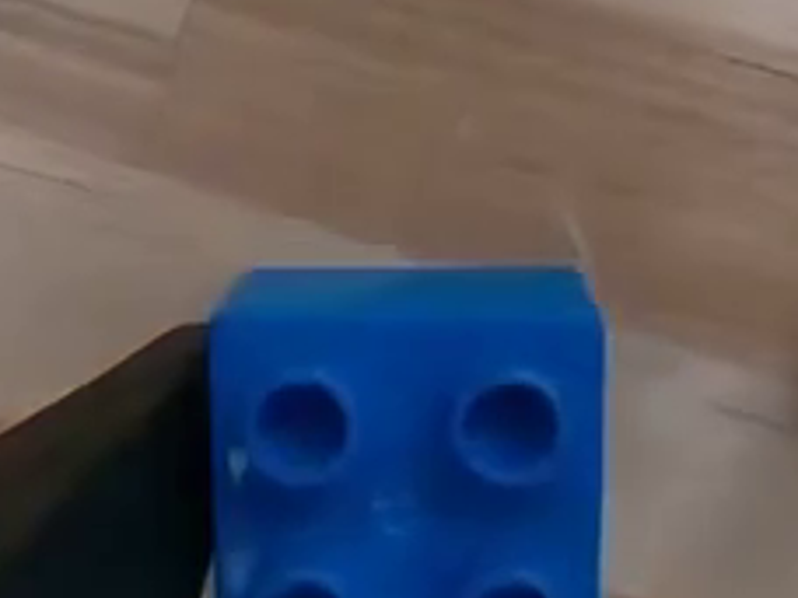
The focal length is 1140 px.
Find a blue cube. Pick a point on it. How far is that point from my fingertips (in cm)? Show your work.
Where the fingertips would meet: at (551, 373), depth ~ 10.9 cm
Blue cube: at (407, 379), depth ~ 8.5 cm
Forward = object depth - fingertip depth = 8.5 - 10.9 = -2.4 cm
Right of the fingertips ~ -1.3 cm
Down from the fingertips ~ -0.4 cm
Distance = sqrt(forward**2 + right**2 + down**2) = sqrt((-2.4)**2 + (-1.3)**2 + (-0.4)**2) = 2.8 cm
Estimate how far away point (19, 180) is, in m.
0.104
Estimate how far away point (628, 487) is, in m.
0.108
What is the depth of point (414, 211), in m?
0.104
